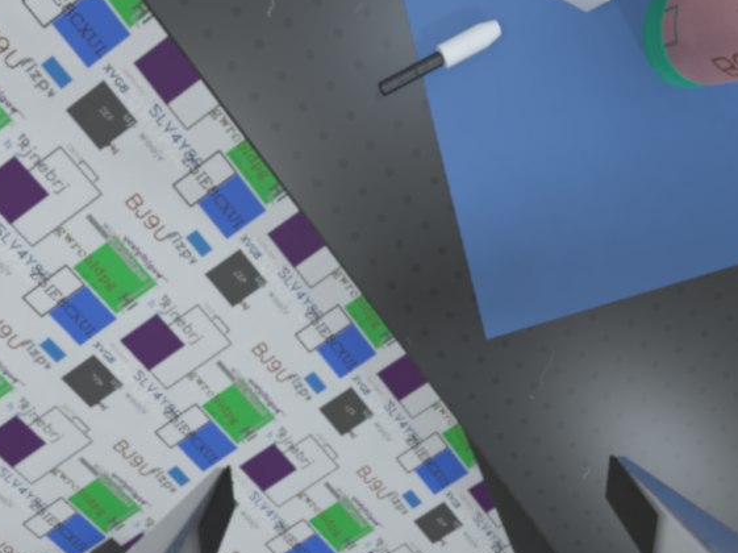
[request] Does the plug @ [445, 55] lie left or right of the jaws?
[reply] Right.
[request] Give the horizontal offset in the image from the fingertips to pixel [459, 40]. Round it.
[reply] 2 centimetres right.
[request] Pixel [559, 233]: how far above or below the gripper axis, as the wrist camera sees it? Round it.
[reply] 5 centimetres up.
[request] How far in the gripper's pointing direction does the plug @ [445, 55] lie beyond the fingertips? Round it.
[reply] 11 centimetres.
[request] In which lateral direction, left or right, does pixel [559, 233] sit relative to the gripper?
[reply] Right.
